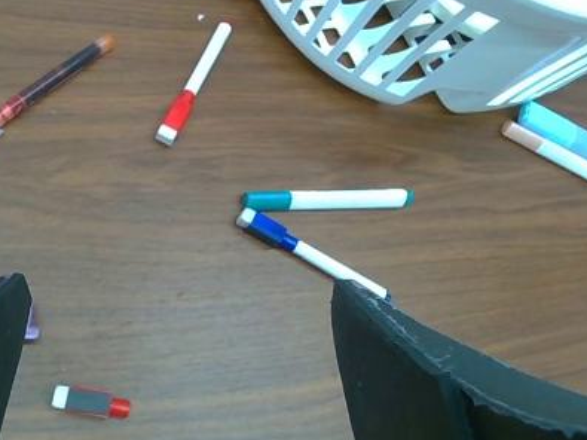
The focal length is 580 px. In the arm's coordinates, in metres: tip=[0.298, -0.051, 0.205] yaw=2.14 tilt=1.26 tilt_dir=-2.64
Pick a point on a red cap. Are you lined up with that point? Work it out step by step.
Red cap: pixel (119, 409)
Where the gripper would land if it went straight down: (112, 375)
Error right in the picture ≈ 0.004 m
Error up in the picture ≈ -0.018 m
Picture right, in the arm's axes = (cos(yaw), sin(yaw)) = (cos(2.14), sin(2.14)) = (-0.539, 0.842)
Picture up, in the arm's axes = (-sin(yaw), cos(yaw)) = (-0.842, -0.539)
Move = error right × picture right + error up × picture up = 0.004 × (-0.539, 0.842) + (-0.018) × (-0.842, -0.539) = (0.013, 0.013) m
Goal = tip + move = (0.298, -0.051) + (0.013, 0.013) = (0.311, -0.038) m
Distance to move = √(0.013² + 0.013²) = 0.018 m
Lined up (within 0.02 m)? 0.018 < 0.02, so yes
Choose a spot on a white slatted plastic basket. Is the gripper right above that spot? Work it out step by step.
White slatted plastic basket: pixel (413, 15)
Where the gripper would land if it went straight down: (112, 375)
Error right in the picture ≈ 0.150 m
Error up in the picture ≈ 0.192 m
Picture right, in the arm's axes = (cos(yaw), sin(yaw)) = (cos(2.14), sin(2.14)) = (-0.539, 0.842)
Picture up, in the arm's axes = (-sin(yaw), cos(yaw)) = (-0.842, -0.539)
Move = error right × picture right + error up × picture up = 0.150 × (-0.539, 0.842) + 0.192 × (-0.842, -0.539) = (-0.243, 0.023) m
Goal = tip + move = (0.298, -0.051) + (-0.243, 0.023) = (0.055, -0.028) m
Distance to move = √((-0.243)² + 0.023²) = 0.244 m
Lined up (within 0.02 m)? 0.244 ≥ 0.02, so no
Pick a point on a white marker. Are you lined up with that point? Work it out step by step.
White marker: pixel (519, 134)
Where the gripper would land if it went straight down: (112, 375)
Error right in the picture ≈ 0.303 m
Error up in the picture ≈ 0.188 m
Picture right, in the arm's axes = (cos(yaw), sin(yaw)) = (cos(2.14), sin(2.14)) = (-0.539, 0.842)
Picture up, in the arm's axes = (-sin(yaw), cos(yaw)) = (-0.842, -0.539)
Move = error right × picture right + error up × picture up = 0.303 × (-0.539, 0.842) + 0.188 × (-0.842, -0.539) = (-0.322, 0.154) m
Goal = tip + move = (0.298, -0.051) + (-0.322, 0.154) = (-0.024, 0.103) m
Distance to move = √((-0.322)² + 0.154²) = 0.357 m
Lined up (within 0.02 m)? 0.357 ≥ 0.02, so no
